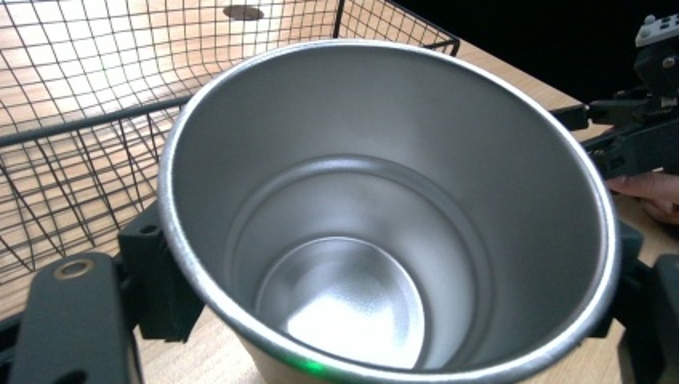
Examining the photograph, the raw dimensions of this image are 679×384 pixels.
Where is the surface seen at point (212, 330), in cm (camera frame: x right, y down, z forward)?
(-6.3, 6.9, 17.2)

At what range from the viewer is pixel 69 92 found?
0.279 m

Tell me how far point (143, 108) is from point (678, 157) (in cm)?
31.5

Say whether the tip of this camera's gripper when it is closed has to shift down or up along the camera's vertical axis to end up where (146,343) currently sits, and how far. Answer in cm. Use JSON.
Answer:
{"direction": "down", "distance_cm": 7.0}

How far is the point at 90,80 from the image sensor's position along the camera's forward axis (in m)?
0.292

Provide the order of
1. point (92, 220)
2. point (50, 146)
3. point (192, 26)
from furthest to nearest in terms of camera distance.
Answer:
point (192, 26) → point (50, 146) → point (92, 220)

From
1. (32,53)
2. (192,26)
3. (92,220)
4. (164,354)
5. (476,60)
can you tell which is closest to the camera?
(164,354)

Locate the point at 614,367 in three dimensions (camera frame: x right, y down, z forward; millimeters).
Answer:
(153, 98, 193)

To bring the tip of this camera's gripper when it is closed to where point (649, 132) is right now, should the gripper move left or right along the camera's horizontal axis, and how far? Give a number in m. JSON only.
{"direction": "right", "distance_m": 0.192}

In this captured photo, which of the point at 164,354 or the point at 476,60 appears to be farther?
the point at 476,60

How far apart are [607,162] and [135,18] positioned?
458 mm

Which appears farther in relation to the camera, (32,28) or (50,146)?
(32,28)

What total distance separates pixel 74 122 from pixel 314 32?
1.146 ft

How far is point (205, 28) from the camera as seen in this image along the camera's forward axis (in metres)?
0.391

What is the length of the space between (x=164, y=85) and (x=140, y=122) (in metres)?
0.057

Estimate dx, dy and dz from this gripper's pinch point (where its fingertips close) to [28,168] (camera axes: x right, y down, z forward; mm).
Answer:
(-205, -17, 105)

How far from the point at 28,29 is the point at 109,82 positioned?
11.5cm

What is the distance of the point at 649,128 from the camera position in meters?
0.225

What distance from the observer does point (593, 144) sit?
24.7 centimetres

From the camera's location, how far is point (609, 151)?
0.764 ft

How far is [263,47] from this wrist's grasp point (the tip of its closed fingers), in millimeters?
328

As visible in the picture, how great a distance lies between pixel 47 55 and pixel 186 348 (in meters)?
0.305

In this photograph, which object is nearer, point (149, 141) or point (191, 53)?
point (149, 141)

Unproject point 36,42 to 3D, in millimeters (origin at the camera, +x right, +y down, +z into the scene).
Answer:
(-276, -136, 314)

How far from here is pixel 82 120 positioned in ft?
0.433

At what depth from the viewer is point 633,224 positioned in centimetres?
27.6

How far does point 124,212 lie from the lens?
0.207 metres
